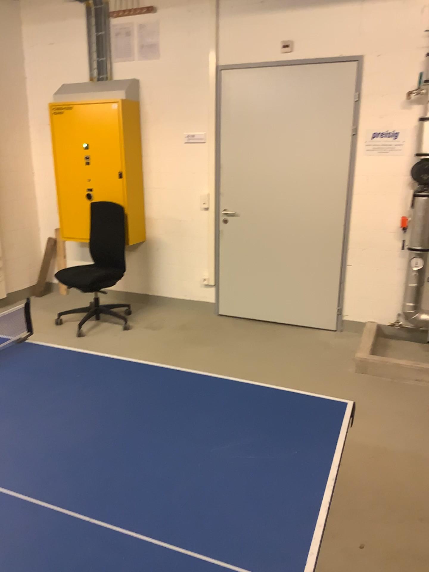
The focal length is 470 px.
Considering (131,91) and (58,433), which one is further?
(131,91)

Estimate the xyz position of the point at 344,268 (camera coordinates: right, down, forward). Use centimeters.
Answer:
(112, -10, 408)

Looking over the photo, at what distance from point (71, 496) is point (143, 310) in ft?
11.9

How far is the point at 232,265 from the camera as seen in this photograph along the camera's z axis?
444cm

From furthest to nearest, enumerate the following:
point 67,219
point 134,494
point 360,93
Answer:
point 67,219 → point 360,93 → point 134,494

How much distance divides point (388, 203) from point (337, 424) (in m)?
2.83

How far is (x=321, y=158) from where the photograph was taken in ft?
12.9

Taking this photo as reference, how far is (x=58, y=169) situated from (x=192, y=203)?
134cm

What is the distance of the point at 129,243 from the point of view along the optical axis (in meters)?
4.80

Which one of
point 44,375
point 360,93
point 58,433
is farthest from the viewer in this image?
point 360,93

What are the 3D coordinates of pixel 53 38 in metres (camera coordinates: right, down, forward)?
(-1.57, -2.38, 4.67)

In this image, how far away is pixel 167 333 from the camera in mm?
4219

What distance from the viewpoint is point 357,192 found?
153 inches

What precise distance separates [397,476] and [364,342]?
4.18ft

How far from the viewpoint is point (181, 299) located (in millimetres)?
4812

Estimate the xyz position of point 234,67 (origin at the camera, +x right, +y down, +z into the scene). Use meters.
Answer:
(0.18, -1.80, 4.02)

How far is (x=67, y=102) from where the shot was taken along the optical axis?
14.4 feet

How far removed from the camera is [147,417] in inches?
56.5

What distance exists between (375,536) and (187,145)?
3.43 metres

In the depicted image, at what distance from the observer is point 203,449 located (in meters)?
1.28

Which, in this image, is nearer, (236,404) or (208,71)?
(236,404)

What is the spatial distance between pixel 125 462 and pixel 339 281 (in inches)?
126

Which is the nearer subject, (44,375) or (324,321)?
(44,375)
